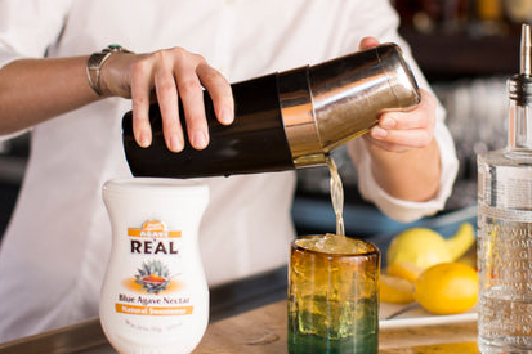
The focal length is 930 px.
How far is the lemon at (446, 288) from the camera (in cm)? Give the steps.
Opposite edges: (414, 288), (478, 288)
Physical size ≈ 7.6 cm
Size in the image = 478 - 414 = 64 px
Distance from the camera = focal length * physical size / size in the image = 930 * 7.6 / 64 = 110.4 cm
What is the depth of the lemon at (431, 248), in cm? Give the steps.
Opposite edges: (386, 251), (474, 242)
Physical size ≈ 12.0 cm
Size in the image = sqrt((474 - 386)^2 + (251 - 242)^2) = 88 px
Distance from the camera = focal length * physical size / size in the image = 930 * 12.0 / 88 = 126.8 cm
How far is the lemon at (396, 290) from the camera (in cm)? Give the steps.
Opposite edges: (379, 288), (414, 288)
Physical size ≈ 4.4 cm
Size in the image = 414 - 379 = 35 px
Distance from the camera = focal length * physical size / size in the image = 930 * 4.4 / 35 = 116.9 cm
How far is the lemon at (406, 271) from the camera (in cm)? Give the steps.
Opposite edges: (387, 265), (420, 275)
Physical size ≈ 4.5 cm
Size in the image = sqrt((420 - 387)^2 + (275 - 265)^2) = 34 px
Distance from the camera = focal length * physical size / size in the image = 930 * 4.5 / 34 = 123.1 cm
